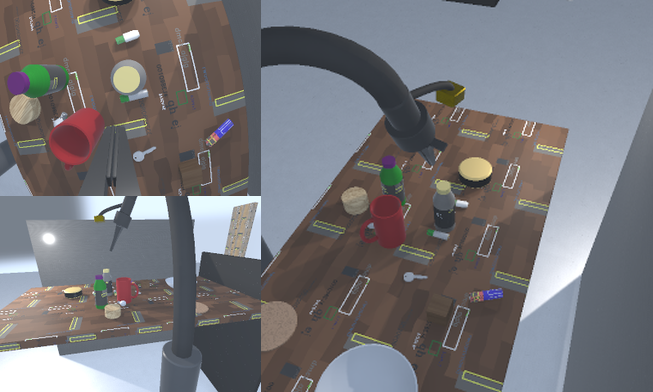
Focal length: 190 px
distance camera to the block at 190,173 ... 320 mm
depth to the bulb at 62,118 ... 336 mm
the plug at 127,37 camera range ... 312 mm
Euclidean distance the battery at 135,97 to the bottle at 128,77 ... 123 mm
